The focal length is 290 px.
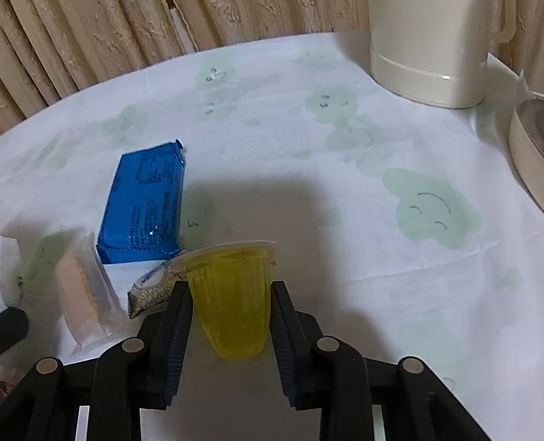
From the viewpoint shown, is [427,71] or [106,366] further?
[427,71]

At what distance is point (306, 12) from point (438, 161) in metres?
0.616

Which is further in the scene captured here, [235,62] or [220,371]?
[235,62]

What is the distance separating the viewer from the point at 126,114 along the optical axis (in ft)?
0.956

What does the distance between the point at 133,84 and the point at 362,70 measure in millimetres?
269

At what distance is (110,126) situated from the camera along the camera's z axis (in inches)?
11.07

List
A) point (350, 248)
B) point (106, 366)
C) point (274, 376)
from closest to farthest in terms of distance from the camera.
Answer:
point (106, 366)
point (274, 376)
point (350, 248)

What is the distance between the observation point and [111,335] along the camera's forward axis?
124mm

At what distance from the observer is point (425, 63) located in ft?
0.614

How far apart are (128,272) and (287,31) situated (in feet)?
2.499

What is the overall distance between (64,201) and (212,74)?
21.2cm

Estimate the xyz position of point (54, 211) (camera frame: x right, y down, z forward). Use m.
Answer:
(-0.192, -0.007, 0.206)

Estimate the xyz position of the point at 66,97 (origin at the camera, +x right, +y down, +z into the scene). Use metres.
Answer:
(-0.629, -0.392, 0.680)

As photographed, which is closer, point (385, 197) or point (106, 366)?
point (106, 366)

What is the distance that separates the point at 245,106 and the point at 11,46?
2.959 feet

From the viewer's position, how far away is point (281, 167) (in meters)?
0.189

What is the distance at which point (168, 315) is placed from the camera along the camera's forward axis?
8.9cm

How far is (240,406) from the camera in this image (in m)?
0.104

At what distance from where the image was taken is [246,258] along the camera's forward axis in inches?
4.13

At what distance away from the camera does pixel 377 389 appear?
7.0 cm

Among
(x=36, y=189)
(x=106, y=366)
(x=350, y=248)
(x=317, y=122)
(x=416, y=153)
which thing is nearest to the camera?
(x=106, y=366)

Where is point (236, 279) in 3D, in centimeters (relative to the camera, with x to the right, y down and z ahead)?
(-1.3, 2.1, 10.4)

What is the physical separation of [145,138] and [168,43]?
0.549 meters
